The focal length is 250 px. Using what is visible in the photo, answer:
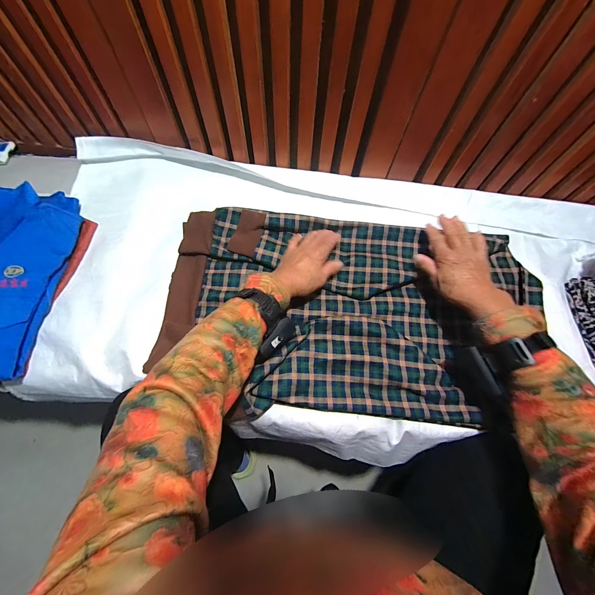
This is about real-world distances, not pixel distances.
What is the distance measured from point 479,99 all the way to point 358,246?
28.4cm

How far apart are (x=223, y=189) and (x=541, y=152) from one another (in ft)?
2.038

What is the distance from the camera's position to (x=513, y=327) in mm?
323

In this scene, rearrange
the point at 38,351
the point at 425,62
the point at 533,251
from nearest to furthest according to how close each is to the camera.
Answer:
the point at 425,62
the point at 38,351
the point at 533,251

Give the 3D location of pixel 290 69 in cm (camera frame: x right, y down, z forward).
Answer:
(-1.1, -35.3, 38.8)

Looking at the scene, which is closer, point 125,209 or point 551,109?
point 551,109

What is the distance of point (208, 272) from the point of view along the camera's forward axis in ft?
1.488

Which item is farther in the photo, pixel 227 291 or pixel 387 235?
pixel 387 235

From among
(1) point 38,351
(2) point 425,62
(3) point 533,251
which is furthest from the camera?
(3) point 533,251

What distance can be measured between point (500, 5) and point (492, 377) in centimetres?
46.1

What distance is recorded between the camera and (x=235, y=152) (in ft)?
1.691

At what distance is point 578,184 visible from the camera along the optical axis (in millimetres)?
489

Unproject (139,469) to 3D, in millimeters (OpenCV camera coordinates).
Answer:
(-111, 121, 176)

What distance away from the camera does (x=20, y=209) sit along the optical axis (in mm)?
460

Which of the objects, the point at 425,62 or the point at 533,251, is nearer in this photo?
the point at 425,62

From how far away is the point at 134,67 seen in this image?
409 mm

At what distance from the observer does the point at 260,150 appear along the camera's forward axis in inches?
19.89

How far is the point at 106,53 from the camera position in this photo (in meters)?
0.396

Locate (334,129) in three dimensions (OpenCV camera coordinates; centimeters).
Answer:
(6.8, -30.7, 45.8)

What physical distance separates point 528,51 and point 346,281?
39.3 centimetres

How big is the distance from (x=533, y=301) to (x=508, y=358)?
20.3 cm

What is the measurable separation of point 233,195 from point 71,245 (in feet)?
1.061

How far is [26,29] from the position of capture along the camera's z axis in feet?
1.267
